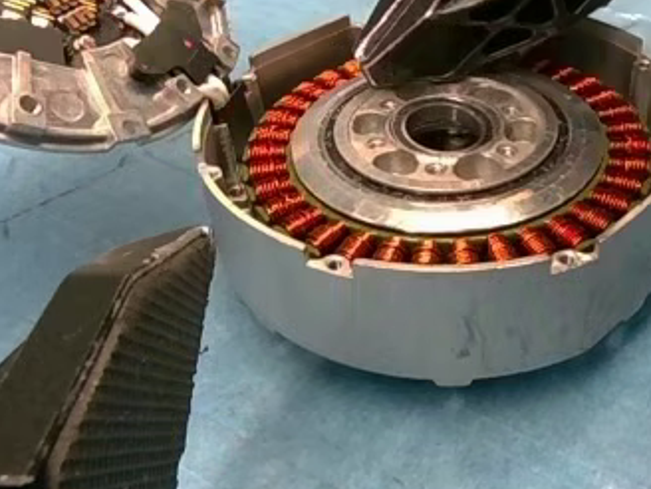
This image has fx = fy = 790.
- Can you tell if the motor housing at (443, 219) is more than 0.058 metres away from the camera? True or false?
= true
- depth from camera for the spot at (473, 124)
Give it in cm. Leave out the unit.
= 14.9
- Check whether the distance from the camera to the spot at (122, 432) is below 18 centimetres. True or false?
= true
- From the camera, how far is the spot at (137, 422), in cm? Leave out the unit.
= 7.9
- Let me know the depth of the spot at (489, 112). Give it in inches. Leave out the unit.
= 5.9
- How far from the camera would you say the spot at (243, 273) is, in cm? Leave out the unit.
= 13.5
